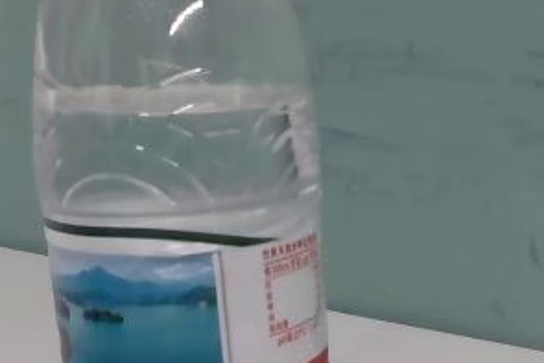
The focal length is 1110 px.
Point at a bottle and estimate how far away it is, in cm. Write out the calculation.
Pixel: (174, 115)
Opposite edges: (50, 262), (318, 247)
Apparent size = √((318 - 50)² + (262 - 247)²) = 268 px
True size ≈ 5.9 cm
Depth = focal length · true size / apparent size = 1110 · 5.9 / 268 = 24.4 cm
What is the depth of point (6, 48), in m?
0.76
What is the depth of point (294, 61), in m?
0.25
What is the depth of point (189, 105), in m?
0.23
